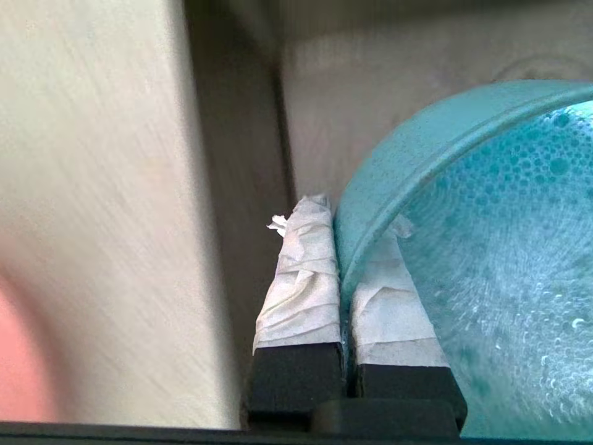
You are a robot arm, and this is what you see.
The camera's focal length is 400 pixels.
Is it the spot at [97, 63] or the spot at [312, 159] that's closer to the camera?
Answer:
Looking at the spot at [97, 63] and the spot at [312, 159], what sits nearer the lens is the spot at [97, 63].
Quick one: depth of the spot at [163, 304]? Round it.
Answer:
The camera is separated from the spot at [163, 304] by 20 centimetres.
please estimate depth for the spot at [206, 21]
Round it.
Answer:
In this image, the depth of the spot at [206, 21] is roughly 23 centimetres.
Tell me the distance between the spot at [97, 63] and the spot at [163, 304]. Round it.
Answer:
The real-world distance between the spot at [97, 63] and the spot at [163, 304] is approximately 13 centimetres.
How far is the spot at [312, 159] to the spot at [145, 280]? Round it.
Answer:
Straight-line distance, the spot at [312, 159] to the spot at [145, 280]: 24 centimetres.
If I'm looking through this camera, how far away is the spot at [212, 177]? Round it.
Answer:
Relative to the camera, the spot at [212, 177] sits at a depth of 21 centimetres.
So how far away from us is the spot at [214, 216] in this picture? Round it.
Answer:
The distance between the lens and the spot at [214, 216] is 21 centimetres.
